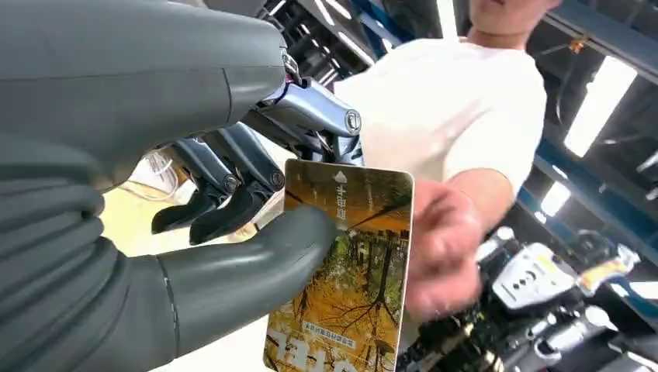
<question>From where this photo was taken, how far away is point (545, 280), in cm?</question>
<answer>Somewhere near 181 centimetres.</answer>
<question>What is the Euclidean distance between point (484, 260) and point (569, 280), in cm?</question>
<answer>48 centimetres or so.</answer>
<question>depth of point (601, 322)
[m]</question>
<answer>The camera is 1.64 metres from point (601, 322).</answer>
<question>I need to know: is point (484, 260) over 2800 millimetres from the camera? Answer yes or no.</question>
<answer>No</answer>
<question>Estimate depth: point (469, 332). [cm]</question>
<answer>Around 206 centimetres.</answer>
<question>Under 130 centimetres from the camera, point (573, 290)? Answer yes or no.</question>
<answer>No</answer>
